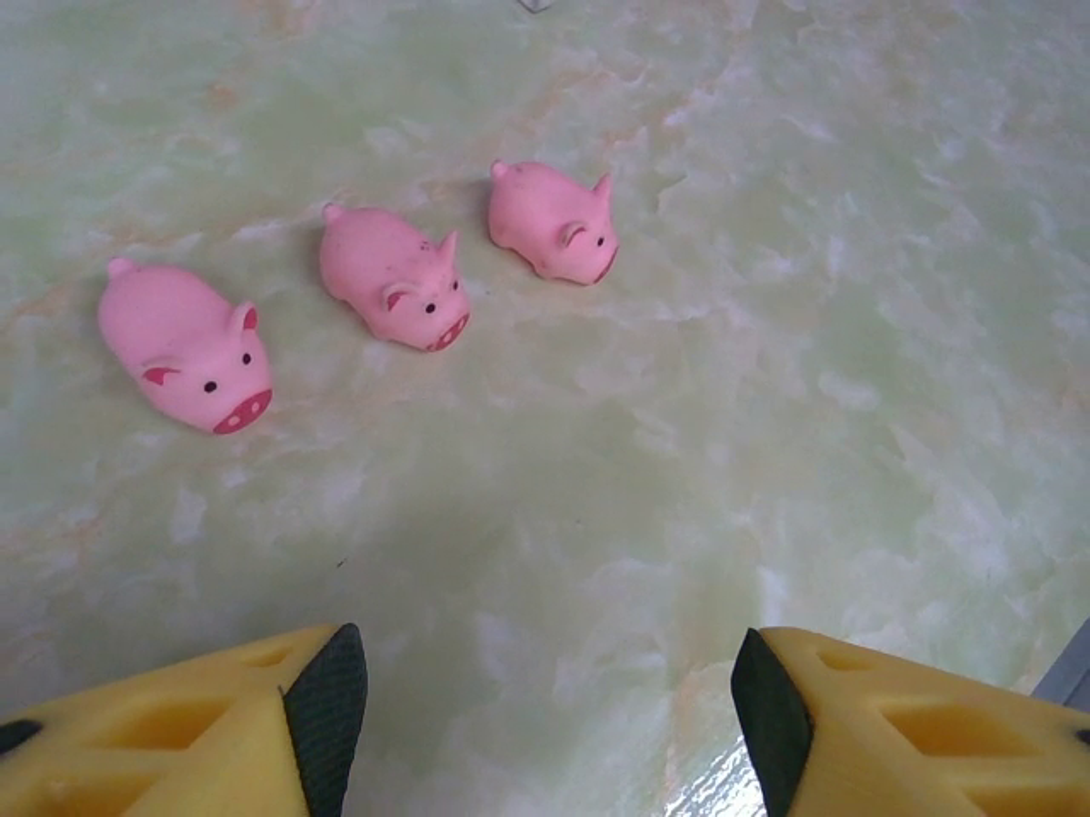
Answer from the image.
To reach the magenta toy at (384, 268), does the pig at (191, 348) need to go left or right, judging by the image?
right
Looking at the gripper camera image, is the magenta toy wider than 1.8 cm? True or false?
True.
